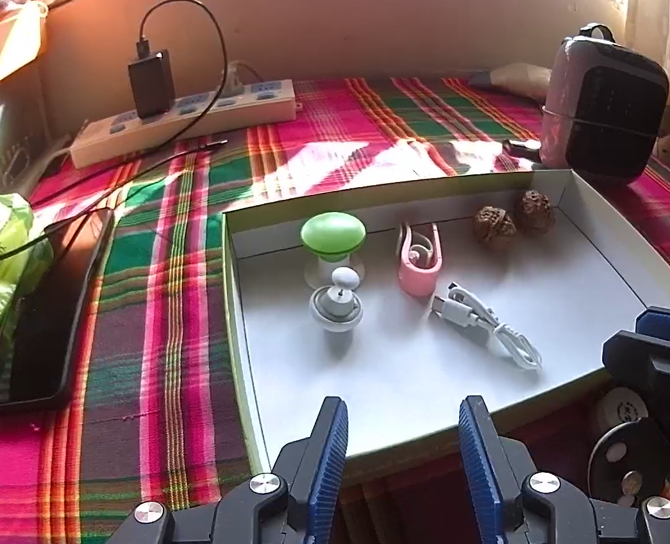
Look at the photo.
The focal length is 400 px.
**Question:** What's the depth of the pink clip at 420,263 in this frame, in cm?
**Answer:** Approximately 21.1 cm

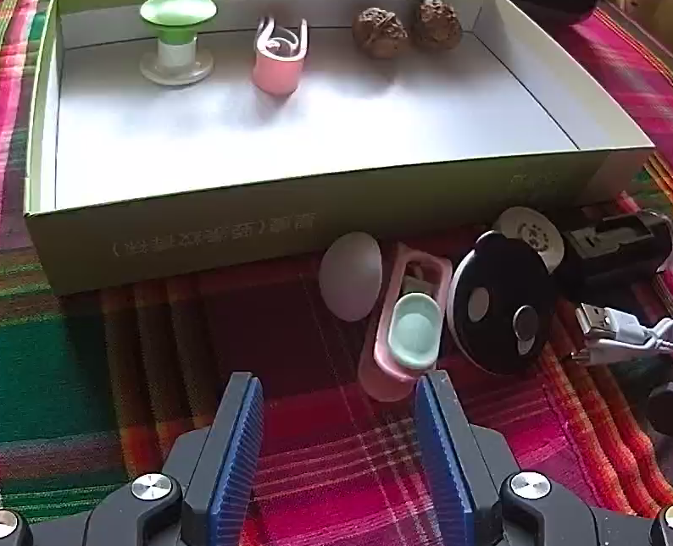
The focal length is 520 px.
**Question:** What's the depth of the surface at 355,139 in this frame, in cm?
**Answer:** Approximately 20.8 cm

